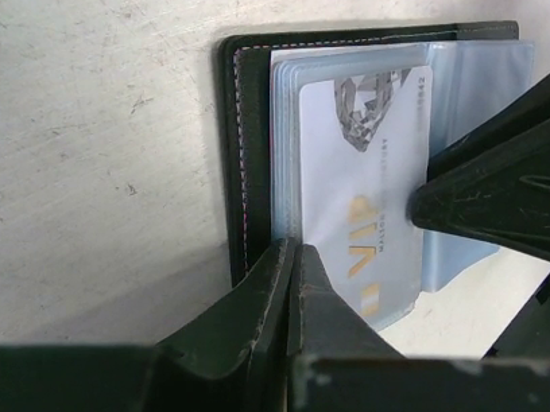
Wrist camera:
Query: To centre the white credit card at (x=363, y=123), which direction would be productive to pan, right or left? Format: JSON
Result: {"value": "right"}
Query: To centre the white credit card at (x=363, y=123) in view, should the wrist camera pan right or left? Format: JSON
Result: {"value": "right"}
